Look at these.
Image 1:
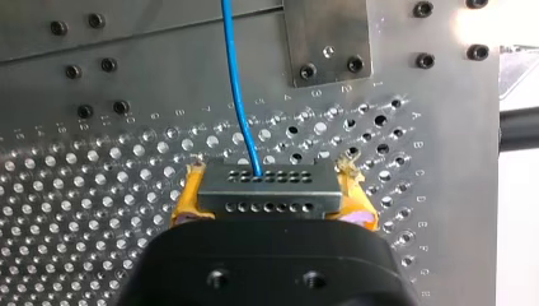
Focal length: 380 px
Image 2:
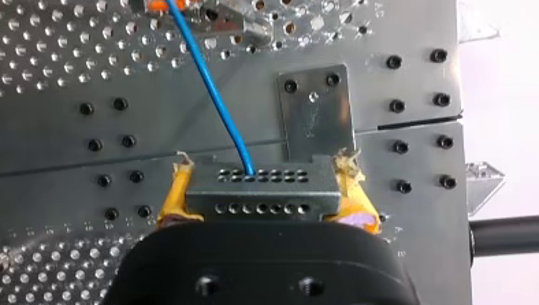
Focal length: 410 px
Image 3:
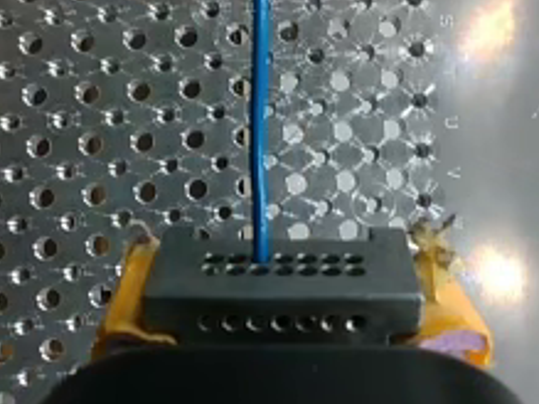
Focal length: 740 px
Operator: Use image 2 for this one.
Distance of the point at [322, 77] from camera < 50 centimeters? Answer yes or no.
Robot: Yes
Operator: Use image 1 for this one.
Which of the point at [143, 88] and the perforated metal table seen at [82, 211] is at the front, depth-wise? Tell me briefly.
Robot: The point at [143, 88], I think.
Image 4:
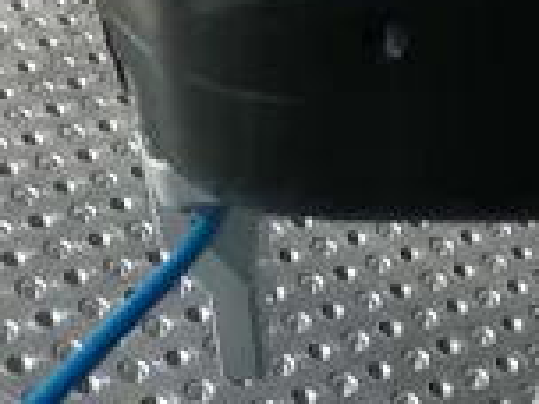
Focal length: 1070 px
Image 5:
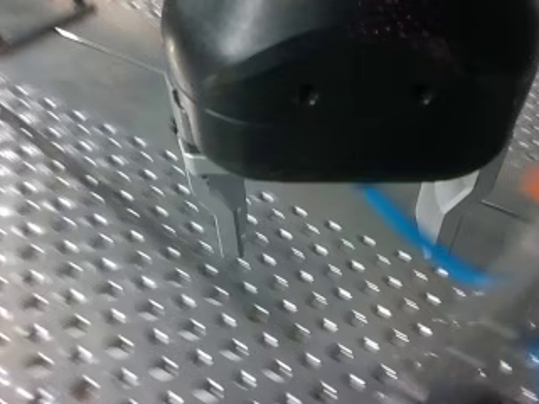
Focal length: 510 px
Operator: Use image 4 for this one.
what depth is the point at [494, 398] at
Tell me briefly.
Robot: Maybe 33.3 centimeters.
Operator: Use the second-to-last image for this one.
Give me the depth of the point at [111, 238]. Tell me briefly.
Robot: About 36.4 centimeters from the camera.
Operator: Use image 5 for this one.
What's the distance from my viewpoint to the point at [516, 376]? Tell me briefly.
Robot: Depth: 21.6 centimeters.
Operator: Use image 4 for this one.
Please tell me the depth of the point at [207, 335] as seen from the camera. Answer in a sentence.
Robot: That's 33.7 centimeters.
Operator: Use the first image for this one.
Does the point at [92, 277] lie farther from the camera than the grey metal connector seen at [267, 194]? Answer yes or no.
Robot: Yes
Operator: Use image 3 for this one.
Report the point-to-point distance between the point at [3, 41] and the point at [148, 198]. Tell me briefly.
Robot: About 8.5 centimeters.
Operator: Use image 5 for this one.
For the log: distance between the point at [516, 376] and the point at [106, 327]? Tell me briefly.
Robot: Roughly 17.4 centimeters in a straight line.
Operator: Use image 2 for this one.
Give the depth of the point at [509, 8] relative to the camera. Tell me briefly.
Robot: 29.8 centimeters, roughly.
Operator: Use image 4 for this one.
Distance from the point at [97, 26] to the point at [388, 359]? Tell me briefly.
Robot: 20.5 centimeters
